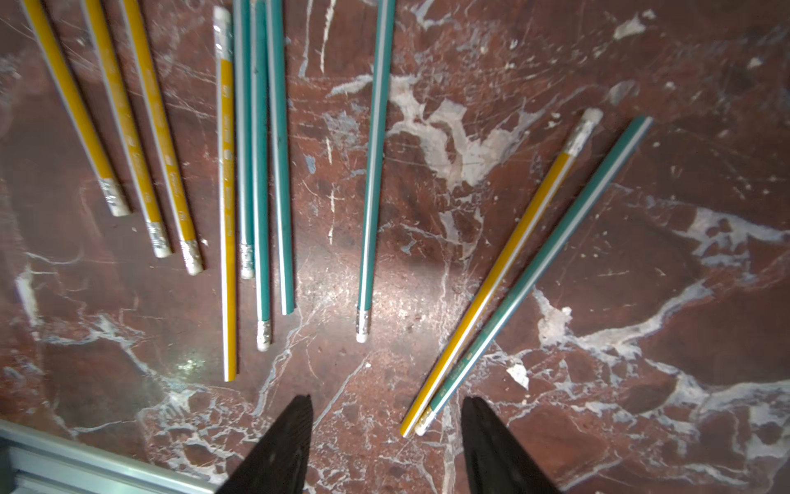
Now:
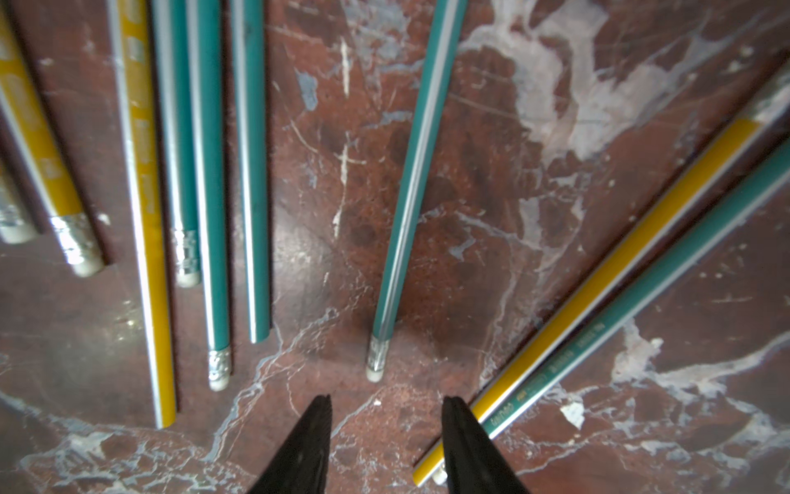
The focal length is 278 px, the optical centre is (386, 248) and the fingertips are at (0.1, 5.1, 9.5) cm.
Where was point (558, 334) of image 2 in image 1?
[481, 303]
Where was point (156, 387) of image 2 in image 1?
[226, 354]
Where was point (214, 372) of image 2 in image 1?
[261, 338]
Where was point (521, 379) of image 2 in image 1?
[463, 339]
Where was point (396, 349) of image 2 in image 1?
[376, 321]
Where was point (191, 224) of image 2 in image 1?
[250, 241]
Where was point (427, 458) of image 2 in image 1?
[409, 414]
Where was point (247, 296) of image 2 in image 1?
[280, 284]
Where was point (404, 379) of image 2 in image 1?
[384, 344]
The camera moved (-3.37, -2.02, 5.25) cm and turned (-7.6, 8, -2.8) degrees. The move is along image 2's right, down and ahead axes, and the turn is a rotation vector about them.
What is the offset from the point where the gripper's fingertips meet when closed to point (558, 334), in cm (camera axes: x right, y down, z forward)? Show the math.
Match in image 1: (481, 303)
Lens distortion: small
With the camera's turn undone = (481, 303) rotated by (7.6, -8, 2.8) degrees = (436, 268)
Disparity in x = 436 − 558 = -122 px
Pixels from centre = 436 − 386 = 50 px
Depth = (focal length × move right − pixels from centre × move ahead) / disparity = (278 × (-3.37) − 50 × 5.25) / (-122) = (-936.86 − 262.5) / (-122) = -1199.36 / (-122) = 9.8 cm
Right of the camera ≈ 6.1 cm
Down from the camera ≈ 2.8 cm
Offset = (right, down, depth) − fingertips = (6.1, 2.8, 9.8) − (0.1, 5.1, 9.5) = (6.0, -2.3, 0.3) cm
Between the fingers? no
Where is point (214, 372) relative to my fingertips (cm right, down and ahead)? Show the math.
Match in image 1: (261, 338)
Lens distortion: small
With the camera's turn undone = (261, 338) rotated by (7.6, -8, 2.8) degrees = (212, 297)
Disparity in y = 297 − 372 = -75 px
Pixels from centre = 297 − 248 = 49 px
Depth = (focal length × move down − pixels from centre × move ahead) / disparity = (278 × (-2.02) − 49 × 5.25) / (-75) = (-561.56 − 257.25) / (-75) = -818.81 / (-75) = 10.9 cm
Right of the camera ≈ -6.8 cm
Down from the camera ≈ 4.6 cm
Offset = (right, down, depth) − fingertips = (-6.8, 4.6, 10.9) − (0.1, 5.1, 9.5) = (-6.9, -0.5, 1.4) cm
Between the fingers? no
